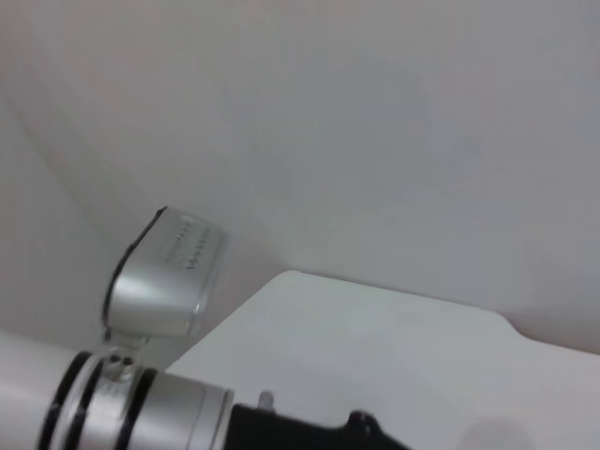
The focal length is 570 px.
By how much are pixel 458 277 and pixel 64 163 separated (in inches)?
29.08

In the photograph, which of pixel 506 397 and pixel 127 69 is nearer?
pixel 506 397

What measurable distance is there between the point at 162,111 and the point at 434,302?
400 mm

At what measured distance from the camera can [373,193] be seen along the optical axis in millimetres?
562

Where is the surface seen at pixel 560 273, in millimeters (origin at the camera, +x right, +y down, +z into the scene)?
(212, 39, 479)

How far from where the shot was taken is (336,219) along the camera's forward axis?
62.9cm

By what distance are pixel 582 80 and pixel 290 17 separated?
9.66 inches

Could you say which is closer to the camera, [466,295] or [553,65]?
[553,65]

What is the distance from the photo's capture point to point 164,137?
0.74 meters

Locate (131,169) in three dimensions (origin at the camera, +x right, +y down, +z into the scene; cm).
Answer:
(-26.2, -8.6, 85.5)

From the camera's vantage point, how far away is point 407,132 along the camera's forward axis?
0.49m

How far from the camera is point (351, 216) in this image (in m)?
0.61

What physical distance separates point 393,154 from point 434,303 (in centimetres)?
18.4

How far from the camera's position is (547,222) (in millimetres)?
454

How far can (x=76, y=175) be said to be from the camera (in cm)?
100.0

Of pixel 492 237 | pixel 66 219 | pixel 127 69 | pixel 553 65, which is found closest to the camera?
pixel 553 65

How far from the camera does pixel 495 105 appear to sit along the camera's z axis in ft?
1.37

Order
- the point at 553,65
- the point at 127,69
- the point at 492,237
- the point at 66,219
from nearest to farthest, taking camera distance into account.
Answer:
the point at 553,65 < the point at 492,237 < the point at 127,69 < the point at 66,219

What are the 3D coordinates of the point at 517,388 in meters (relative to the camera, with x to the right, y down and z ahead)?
(0.175, 0.135, 0.476)

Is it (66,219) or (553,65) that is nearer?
(553,65)

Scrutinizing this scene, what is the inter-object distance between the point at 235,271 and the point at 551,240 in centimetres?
49.7

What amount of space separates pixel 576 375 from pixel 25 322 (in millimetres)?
872

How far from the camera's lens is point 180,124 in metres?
0.70
